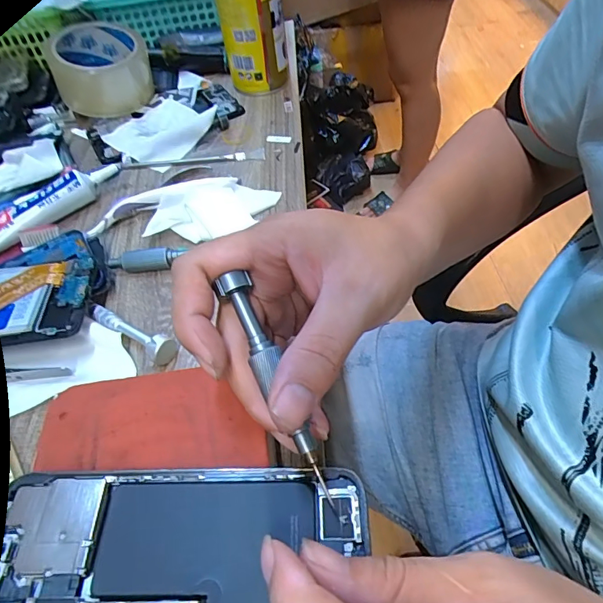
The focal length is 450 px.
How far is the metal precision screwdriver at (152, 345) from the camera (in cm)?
30.0
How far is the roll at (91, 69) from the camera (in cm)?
49.3
